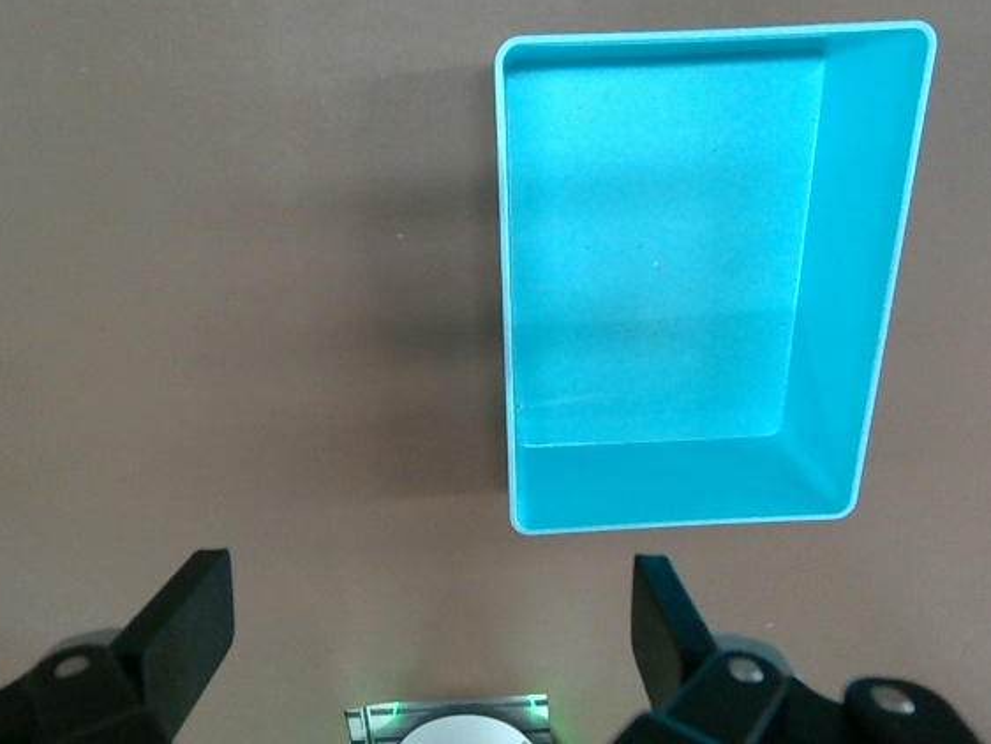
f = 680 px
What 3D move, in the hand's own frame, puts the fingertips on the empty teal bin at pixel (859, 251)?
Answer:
Right: 0.258 metres / up: 0.074 metres / forward: 0.284 metres.
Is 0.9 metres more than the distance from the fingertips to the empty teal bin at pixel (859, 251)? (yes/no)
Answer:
Yes.
